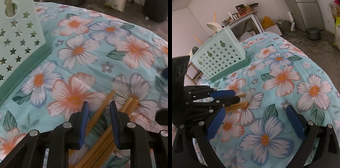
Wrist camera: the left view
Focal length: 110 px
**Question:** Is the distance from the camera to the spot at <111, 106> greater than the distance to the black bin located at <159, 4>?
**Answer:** no

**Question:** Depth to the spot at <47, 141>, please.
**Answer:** 0.071 m

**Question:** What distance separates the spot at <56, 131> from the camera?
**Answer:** 0.076 m

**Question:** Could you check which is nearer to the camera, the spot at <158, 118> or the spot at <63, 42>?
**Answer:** the spot at <158, 118>

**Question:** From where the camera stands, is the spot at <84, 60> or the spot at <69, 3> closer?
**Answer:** the spot at <84, 60>

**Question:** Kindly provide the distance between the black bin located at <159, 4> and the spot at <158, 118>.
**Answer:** 1.340 m

